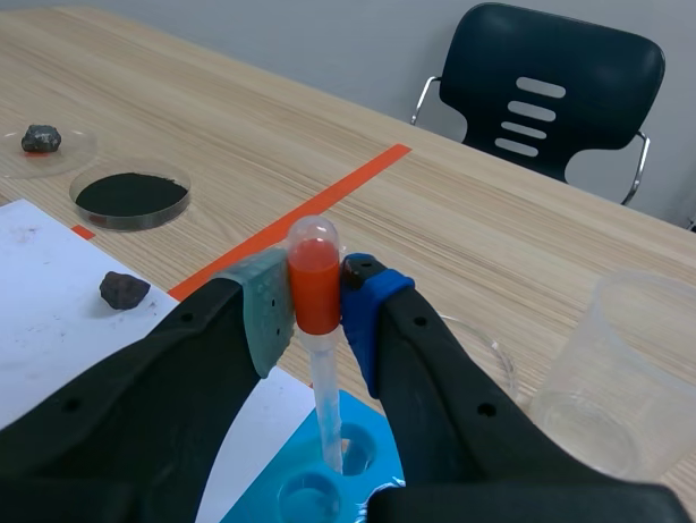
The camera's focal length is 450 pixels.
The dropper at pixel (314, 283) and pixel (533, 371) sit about 23.0 cm from each other.
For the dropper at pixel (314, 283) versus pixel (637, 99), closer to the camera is the dropper at pixel (314, 283).
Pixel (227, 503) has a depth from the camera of 20.1 cm.
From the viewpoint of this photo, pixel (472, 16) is 96.1 cm away.
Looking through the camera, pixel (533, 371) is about 28.3 cm away.
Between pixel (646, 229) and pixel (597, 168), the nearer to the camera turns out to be pixel (646, 229).
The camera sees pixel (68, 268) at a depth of 29.8 cm.
